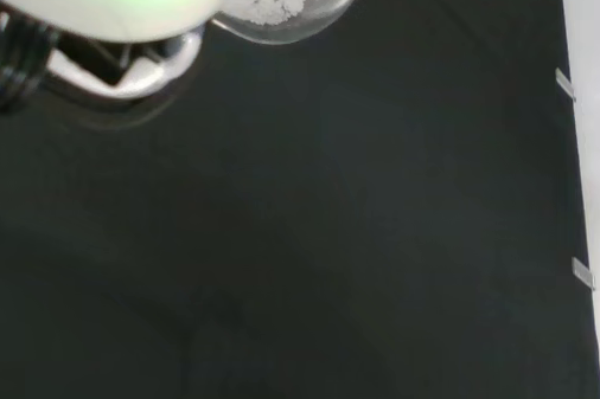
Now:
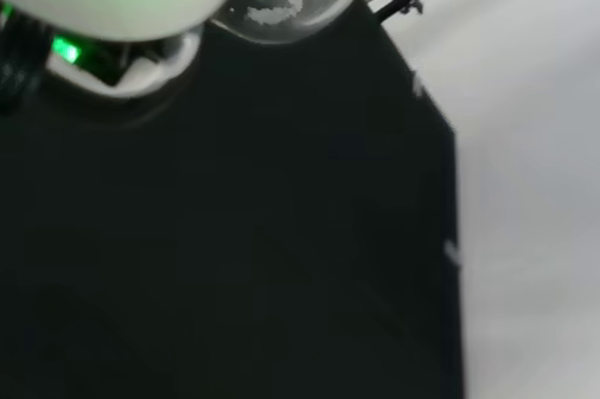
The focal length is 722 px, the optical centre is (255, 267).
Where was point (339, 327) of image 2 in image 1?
[452, 171]
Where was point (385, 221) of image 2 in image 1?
[492, 52]
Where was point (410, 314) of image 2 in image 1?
[525, 153]
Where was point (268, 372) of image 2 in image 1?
[382, 222]
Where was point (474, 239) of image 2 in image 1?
[589, 66]
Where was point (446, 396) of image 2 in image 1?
[566, 239]
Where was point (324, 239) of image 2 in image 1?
[428, 75]
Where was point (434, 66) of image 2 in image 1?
out of view
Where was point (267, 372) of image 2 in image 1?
[381, 222]
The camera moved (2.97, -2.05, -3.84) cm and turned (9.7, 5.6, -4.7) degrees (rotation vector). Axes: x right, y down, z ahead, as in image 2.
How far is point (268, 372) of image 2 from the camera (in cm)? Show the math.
In image 1: (382, 222)
Lens distortion: small
Corrected for the turn = (382, 222) rotated by (-9.7, -5.6, 4.7) degrees = (309, 352)
Disparity in x = 309 - 268 = 41 px
Pixels from centre = 309 - 255 = 54 px
Depth = (focal length * move right - pixels from centre * move ahead) / disparity = (722 * 2.97 - 54 * (-3.84)) / 41 = (2144.34 - (-207.36)) / 41 = 2351.7 / 41 = 57.4 cm
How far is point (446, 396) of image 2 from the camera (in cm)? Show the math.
In image 1: (566, 239)
Lens distortion: small
Corrected for the turn = (566, 239) rotated by (-9.7, -5.6, 4.7) degrees = (484, 383)
Disparity in x = 484 - 446 = 38 px
Pixels from centre = 484 - 255 = 229 px
Depth = (focal length * move right - pixels from centre * move ahead) / disparity = (722 * 2.97 - 229 * (-3.84)) / 38 = (2144.34 - (-879.36)) / 38 = 3023.7 / 38 = 79.6 cm
